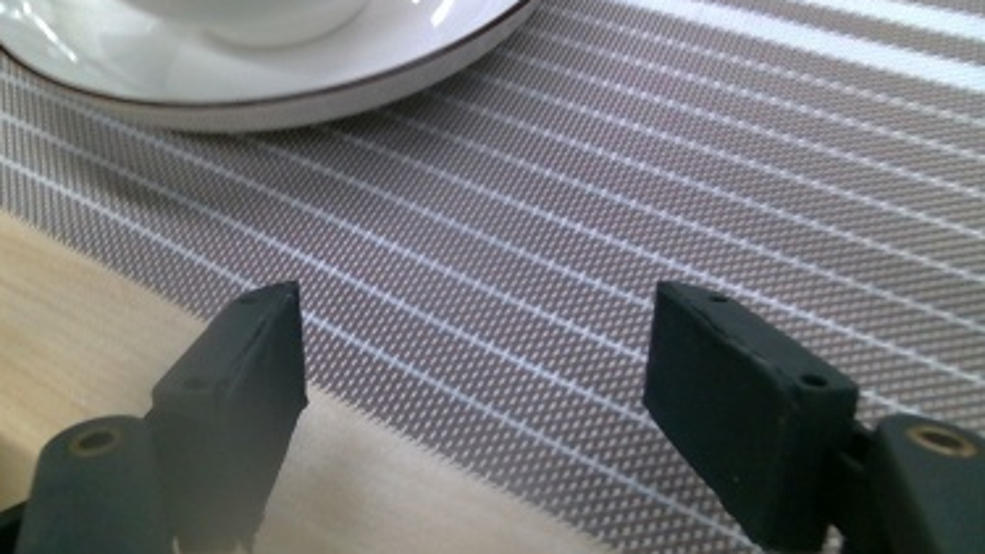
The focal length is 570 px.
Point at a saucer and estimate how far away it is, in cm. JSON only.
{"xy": [140, 64], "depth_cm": 17.0}
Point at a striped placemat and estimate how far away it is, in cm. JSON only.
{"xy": [713, 132], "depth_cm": 15.3}
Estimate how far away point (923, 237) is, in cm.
13.2
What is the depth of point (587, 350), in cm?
12.4
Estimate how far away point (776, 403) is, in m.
0.062
